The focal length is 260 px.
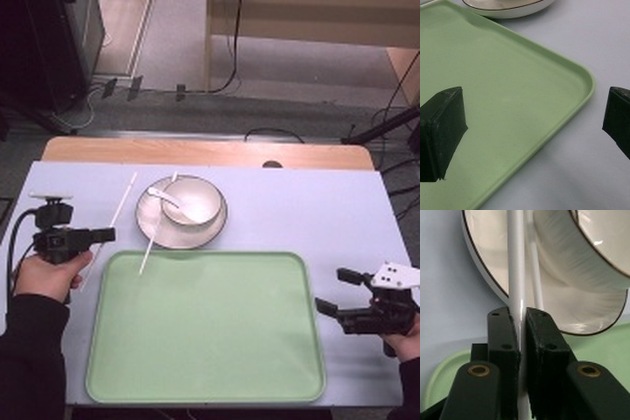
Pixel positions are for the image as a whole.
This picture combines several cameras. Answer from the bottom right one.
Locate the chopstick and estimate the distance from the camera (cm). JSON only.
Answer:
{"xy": [515, 254], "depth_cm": 11.8}

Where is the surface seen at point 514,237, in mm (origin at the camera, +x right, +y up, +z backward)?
(-5, 35, -120)

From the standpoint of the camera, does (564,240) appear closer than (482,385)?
No

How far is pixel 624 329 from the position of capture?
295mm

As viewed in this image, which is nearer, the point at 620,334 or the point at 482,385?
the point at 482,385

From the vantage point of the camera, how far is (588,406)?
2.47 inches

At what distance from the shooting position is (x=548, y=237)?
19.6cm

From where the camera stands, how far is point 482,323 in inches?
7.73

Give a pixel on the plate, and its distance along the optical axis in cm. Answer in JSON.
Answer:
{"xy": [563, 305], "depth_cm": 24.5}

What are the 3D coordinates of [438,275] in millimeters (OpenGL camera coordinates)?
(-63, 30, -189)

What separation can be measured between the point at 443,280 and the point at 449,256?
0.073ft

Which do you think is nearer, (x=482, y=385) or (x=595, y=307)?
(x=482, y=385)

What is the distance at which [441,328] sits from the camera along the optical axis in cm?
17.5

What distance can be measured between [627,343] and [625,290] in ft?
0.194

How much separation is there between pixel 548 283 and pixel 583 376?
0.576ft

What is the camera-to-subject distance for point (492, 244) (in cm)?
22.1

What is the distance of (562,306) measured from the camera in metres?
0.244

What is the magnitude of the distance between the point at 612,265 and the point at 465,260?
107mm

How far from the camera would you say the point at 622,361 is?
27.8 centimetres
